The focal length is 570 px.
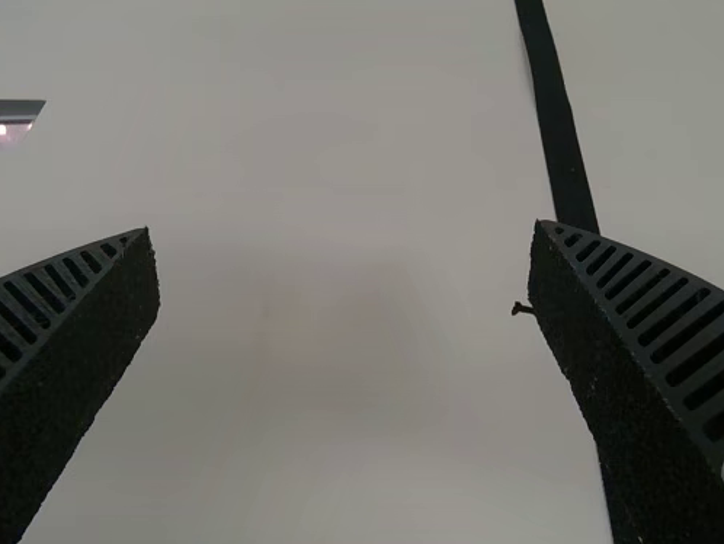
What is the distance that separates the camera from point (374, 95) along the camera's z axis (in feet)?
1.335

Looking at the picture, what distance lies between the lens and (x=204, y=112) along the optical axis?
0.398 m

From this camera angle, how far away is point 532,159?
369mm

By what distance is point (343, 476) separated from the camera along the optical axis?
0.260 m

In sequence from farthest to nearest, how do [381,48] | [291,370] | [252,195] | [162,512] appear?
[381,48] > [252,195] > [291,370] > [162,512]

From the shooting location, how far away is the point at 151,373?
288 mm

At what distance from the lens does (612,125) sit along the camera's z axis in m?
0.388

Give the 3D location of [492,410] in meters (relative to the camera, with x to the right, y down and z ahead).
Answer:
(0.063, 0.067, 0.276)

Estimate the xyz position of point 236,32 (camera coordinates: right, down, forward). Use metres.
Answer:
(-0.101, -0.193, 0.453)

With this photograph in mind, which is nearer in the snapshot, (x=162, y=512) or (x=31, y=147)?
(x=162, y=512)

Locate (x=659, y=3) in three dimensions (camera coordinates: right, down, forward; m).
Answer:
(0.259, -0.234, 0.476)

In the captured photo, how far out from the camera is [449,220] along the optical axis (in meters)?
0.341

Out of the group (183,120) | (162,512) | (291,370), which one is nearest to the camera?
(162,512)

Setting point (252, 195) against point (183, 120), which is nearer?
point (252, 195)

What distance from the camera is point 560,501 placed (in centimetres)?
25.2

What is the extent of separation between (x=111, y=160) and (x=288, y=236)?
0.136 m

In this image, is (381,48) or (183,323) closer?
(183,323)

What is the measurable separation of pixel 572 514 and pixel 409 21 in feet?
1.250

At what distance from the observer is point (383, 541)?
0.802 ft

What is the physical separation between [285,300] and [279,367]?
0.039 meters

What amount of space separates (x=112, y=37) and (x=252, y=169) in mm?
197

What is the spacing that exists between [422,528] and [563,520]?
62 mm

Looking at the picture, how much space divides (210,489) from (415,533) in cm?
9.1
